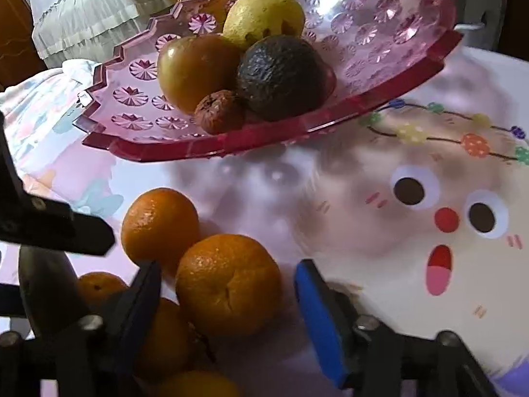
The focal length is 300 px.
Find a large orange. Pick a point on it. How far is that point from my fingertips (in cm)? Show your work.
Where the fingertips would meet: pixel (230, 269), depth ≈ 12.9 cm
Large orange: pixel (227, 279), depth ≈ 10.7 cm
Ahead = object depth - fingertip depth = 10.7 - 12.9 = -2.2 cm
Right of the fingertips ≈ -0.1 cm
Down from the fingertips ≈ -0.2 cm
Straight-line distance = √(ahead² + right² + down²) = √((-2.2)² + (-0.1)² + (-0.2)²) = 2.2 cm
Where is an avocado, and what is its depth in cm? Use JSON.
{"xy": [281, 76], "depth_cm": 15.4}
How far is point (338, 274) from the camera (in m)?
0.129
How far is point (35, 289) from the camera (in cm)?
9.4
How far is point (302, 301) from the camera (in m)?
0.107
